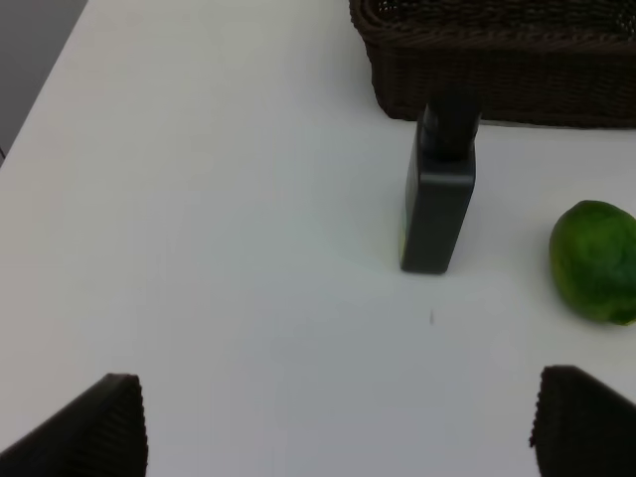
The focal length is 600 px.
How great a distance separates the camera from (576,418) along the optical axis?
10.4cm

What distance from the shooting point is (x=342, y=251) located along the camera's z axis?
44.3 cm

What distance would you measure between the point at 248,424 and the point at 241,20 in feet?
1.325

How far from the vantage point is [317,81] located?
1.803 feet

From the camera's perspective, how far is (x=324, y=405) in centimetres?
37.6

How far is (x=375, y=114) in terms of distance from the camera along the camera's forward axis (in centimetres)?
52.7

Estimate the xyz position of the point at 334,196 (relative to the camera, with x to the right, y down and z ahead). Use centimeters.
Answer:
(0.9, -3.6, 47.3)

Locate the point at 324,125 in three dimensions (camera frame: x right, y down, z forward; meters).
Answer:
(0.002, -0.100, 0.518)

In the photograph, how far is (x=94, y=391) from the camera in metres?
0.110

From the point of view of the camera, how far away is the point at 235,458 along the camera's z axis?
356mm

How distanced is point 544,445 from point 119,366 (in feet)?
1.055

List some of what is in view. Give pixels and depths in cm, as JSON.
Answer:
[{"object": "dark green pump bottle", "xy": [437, 204], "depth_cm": 36.1}]

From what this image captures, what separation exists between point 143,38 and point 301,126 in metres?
0.190

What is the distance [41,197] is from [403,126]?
297 millimetres

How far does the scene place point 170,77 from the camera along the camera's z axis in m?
0.547

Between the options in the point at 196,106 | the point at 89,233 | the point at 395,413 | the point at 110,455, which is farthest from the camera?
the point at 196,106

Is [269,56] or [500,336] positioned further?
[269,56]

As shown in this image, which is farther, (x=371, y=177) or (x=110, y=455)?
(x=371, y=177)
